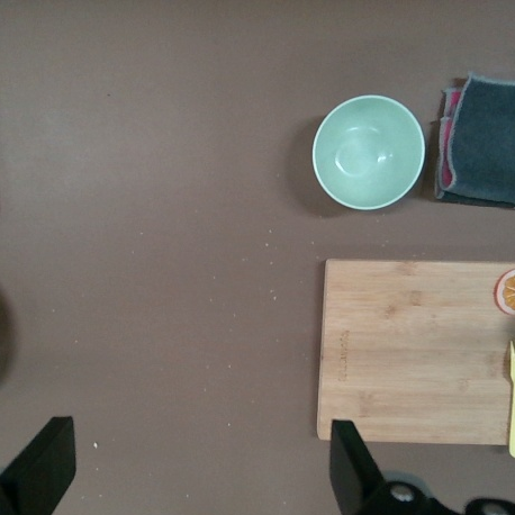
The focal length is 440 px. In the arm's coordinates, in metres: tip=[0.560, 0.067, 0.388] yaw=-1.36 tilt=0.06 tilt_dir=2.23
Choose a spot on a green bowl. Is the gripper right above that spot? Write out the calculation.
Green bowl: pixel (369, 146)
Going straight down, the gripper lands at: (241, 274)
Offset right in the image ≈ 0.150 m
Offset up in the image ≈ 0.152 m
Image right, in the arm's axes = (cos(yaw), sin(yaw)) = (cos(-1.36), sin(-1.36)) = (0.209, -0.978)
Image up, in the arm's axes = (-sin(yaw), cos(yaw)) = (0.978, 0.209)
Move = offset right · image right + offset up · image up = 0.150 · (0.209, -0.978) + 0.152 · (0.978, 0.209) = (0.180, -0.115) m
Target = tip + move = (0.560, 0.067) + (0.180, -0.115) = (0.740, -0.048) m
Distance to move = √(0.180² + (-0.115)²) = 0.214 m
Lined up (within 0.02 m)? 0.214 ≥ 0.02, so no
